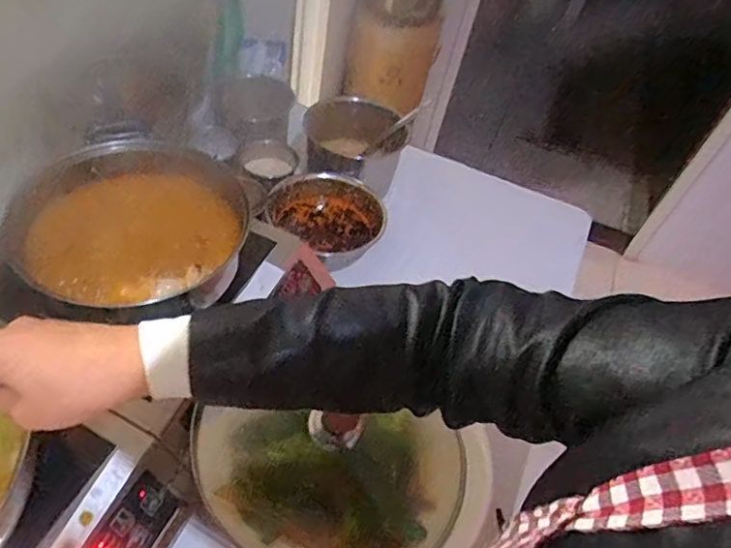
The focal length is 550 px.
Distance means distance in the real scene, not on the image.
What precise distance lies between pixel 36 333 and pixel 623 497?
0.32 metres

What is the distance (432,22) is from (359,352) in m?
2.00

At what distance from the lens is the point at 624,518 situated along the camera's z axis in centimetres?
25.5

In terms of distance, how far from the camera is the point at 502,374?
0.34 meters

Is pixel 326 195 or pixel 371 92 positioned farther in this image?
pixel 371 92

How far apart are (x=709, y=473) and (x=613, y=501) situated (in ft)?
0.15

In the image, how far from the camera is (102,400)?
12.50 inches

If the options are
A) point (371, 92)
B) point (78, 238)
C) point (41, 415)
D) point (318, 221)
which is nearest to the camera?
point (41, 415)

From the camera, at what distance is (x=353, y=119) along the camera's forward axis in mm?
1043

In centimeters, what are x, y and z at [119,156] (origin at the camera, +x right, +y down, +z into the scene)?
(-31.2, -15.0, 66.8)

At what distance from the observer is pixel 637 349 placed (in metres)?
0.30

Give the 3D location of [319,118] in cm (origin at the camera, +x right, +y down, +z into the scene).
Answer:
(-9.1, -30.3, 107.0)

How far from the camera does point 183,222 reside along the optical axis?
0.67 metres

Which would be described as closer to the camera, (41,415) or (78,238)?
(41,415)

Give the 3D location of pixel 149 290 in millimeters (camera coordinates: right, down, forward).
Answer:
(-241, 19, 594)

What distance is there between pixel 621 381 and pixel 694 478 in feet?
0.21

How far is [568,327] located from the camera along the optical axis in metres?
0.32

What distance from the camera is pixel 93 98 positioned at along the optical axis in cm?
98.1

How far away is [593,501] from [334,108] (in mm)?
887

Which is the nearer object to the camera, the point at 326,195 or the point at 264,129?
the point at 326,195

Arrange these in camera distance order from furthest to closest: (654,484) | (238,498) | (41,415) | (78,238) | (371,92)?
1. (371,92)
2. (78,238)
3. (238,498)
4. (41,415)
5. (654,484)

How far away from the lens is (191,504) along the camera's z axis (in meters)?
0.55

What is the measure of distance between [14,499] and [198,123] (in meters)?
0.75
